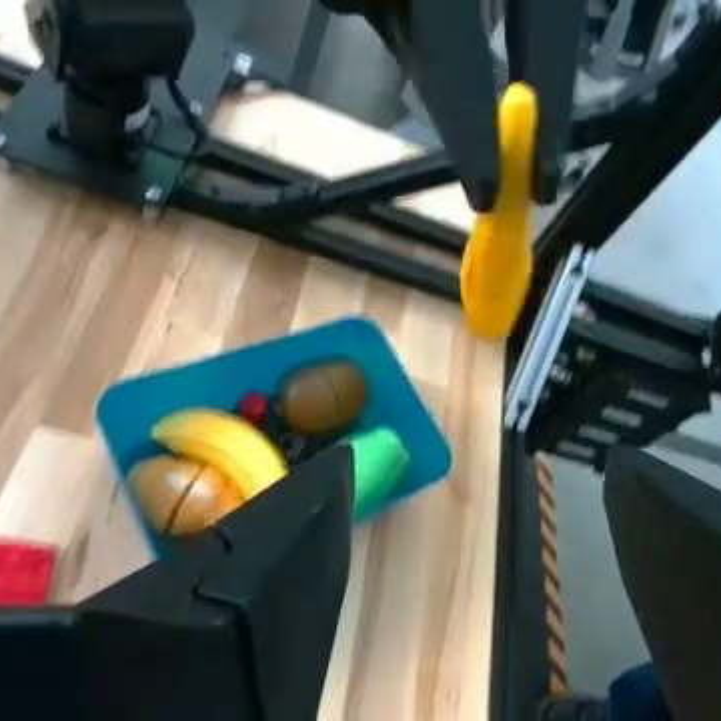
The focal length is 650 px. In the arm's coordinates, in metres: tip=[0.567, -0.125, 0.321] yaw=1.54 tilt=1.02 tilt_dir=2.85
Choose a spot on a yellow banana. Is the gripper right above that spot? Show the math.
Yellow banana: at (221, 445)
Where the gripper would land: (229, 717)
Error right in the image ≈ -0.034 m
Error up in the image ≈ 0.140 m
Image right, in the arm's axes = (cos(yaw), sin(yaw)) = (cos(1.54), sin(1.54)) = (0.031, 1.000)
Image up, in the arm's axes = (-sin(yaw), cos(yaw)) = (-1.000, 0.031)
Move = error right × image right + error up × image up = -0.034 × (0.031, 1.000) + 0.140 × (-1.000, 0.031) = (-0.141, -0.030) m
Target = tip + move = (0.567, -0.125) + (-0.141, -0.030) = (0.426, -0.155) m
Length of the move = √((-0.141)² + (-0.030)²) = 0.144 m
Lined up (within 0.02 m)? 0.144 ≥ 0.02, so no
